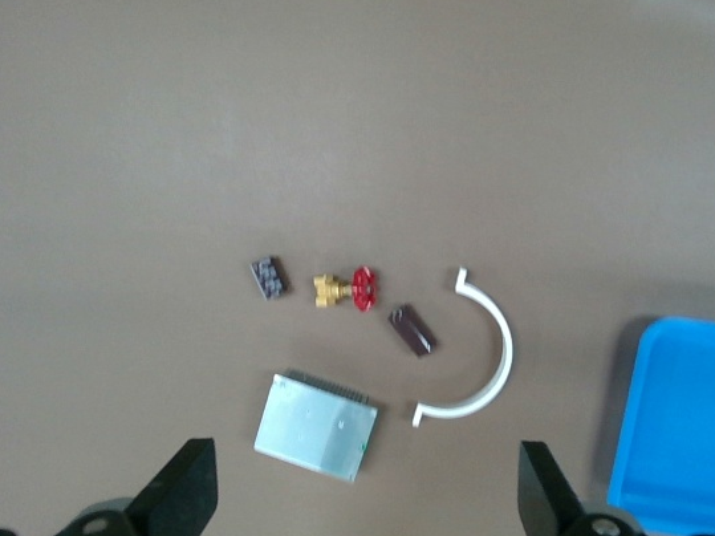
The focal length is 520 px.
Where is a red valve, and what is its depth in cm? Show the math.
Location: (364, 285)
Opposite edges: (364, 266), (364, 311)
Span in the image = 311 - 266 = 45 px
Physical span ≈ 5.2 cm
Depth = focal length * physical span / span in the image = 520 * 5.2 / 45 = 60.1 cm
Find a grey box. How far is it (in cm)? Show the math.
Location: (317, 422)
Opposite edges: (266, 407), (368, 441)
Span in the image = sqrt((368 - 266)^2 + (441 - 407)^2) = 108 px
Physical span ≈ 12.9 cm
Depth = focal length * physical span / span in the image = 520 * 12.9 / 108 = 62.1 cm
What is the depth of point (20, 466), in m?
0.686
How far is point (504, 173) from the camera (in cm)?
60.5
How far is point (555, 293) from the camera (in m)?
0.619
